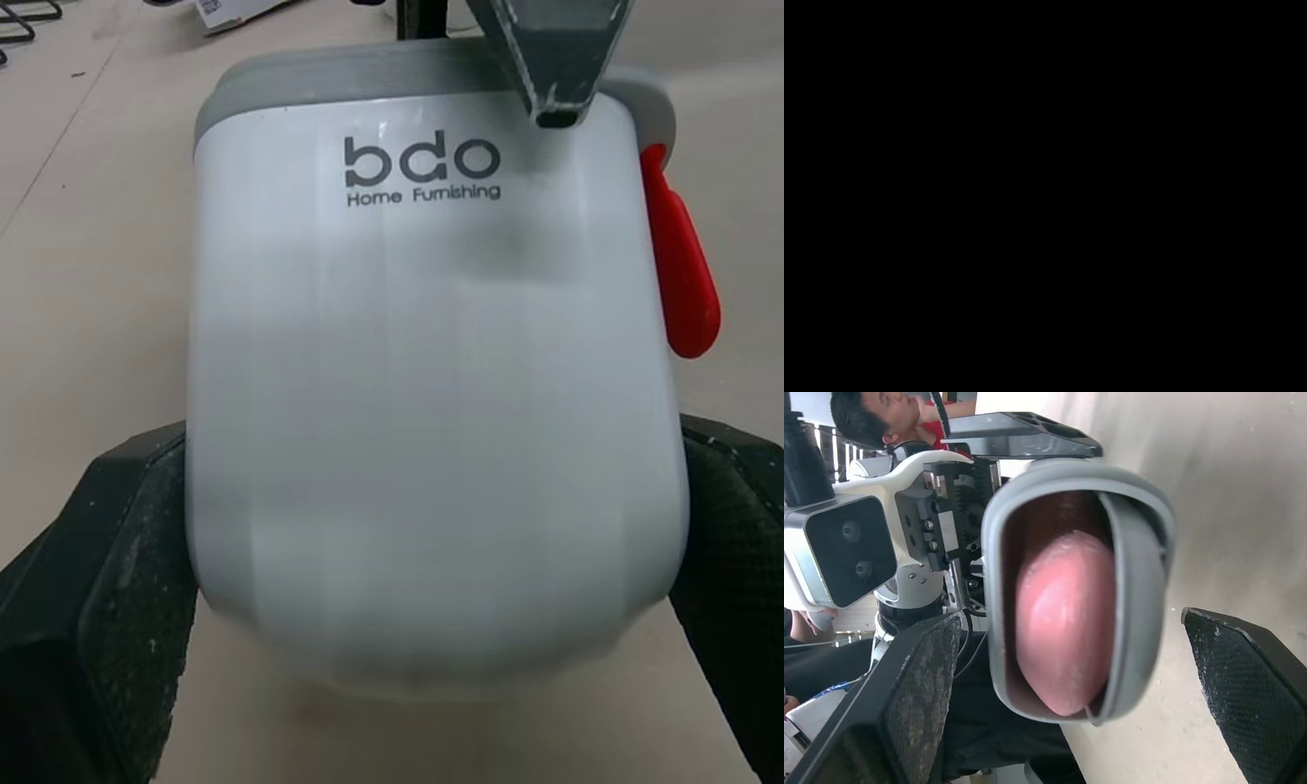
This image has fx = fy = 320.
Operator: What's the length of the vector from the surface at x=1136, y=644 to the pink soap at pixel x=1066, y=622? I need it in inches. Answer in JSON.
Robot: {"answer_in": 0.6}
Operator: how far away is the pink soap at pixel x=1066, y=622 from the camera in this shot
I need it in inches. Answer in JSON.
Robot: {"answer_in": 2.4}
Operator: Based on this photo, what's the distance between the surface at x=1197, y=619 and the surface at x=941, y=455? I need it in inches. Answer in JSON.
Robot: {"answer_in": 5.9}
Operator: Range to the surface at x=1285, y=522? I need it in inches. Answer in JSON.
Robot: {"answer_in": 4.9}
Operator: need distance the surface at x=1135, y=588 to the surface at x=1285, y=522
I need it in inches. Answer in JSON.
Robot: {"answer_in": 4.0}
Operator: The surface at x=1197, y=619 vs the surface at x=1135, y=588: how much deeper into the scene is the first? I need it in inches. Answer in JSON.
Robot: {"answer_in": 1.2}
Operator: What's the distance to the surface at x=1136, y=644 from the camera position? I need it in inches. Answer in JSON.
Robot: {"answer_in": 2.6}
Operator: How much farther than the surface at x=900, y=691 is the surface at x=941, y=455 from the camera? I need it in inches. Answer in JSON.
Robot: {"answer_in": 4.3}
